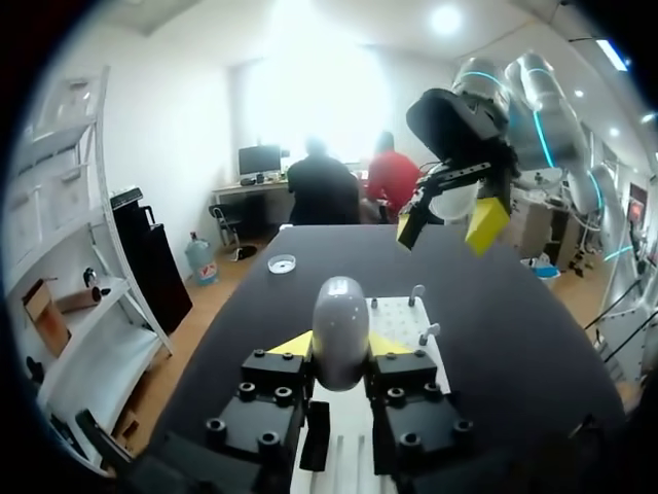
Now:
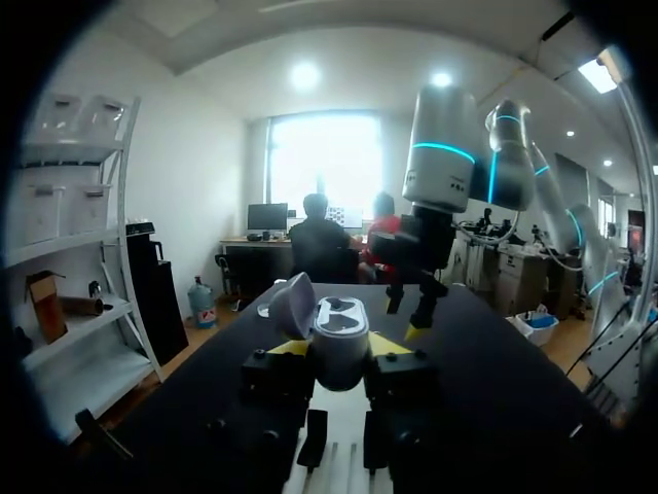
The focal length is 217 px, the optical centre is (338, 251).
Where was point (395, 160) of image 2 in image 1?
[392, 95]
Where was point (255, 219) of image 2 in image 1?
[247, 163]
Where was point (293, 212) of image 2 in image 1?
[287, 152]
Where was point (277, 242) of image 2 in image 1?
[272, 183]
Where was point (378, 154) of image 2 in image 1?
[375, 89]
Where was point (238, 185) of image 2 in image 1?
[225, 132]
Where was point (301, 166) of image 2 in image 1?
[292, 104]
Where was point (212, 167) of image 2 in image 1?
[196, 117]
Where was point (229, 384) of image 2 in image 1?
hidden
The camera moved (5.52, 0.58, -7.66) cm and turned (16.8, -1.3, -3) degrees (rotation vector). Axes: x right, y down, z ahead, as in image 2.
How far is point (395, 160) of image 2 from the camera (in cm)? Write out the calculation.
Match in image 1: (392, 95)
Lens distortion: too large to triangulate
Depth by eye ≈ 263.5 cm
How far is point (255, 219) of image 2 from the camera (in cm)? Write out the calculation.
Match in image 1: (247, 163)
Lens distortion: too large to triangulate
Depth by eye ≈ 267.6 cm
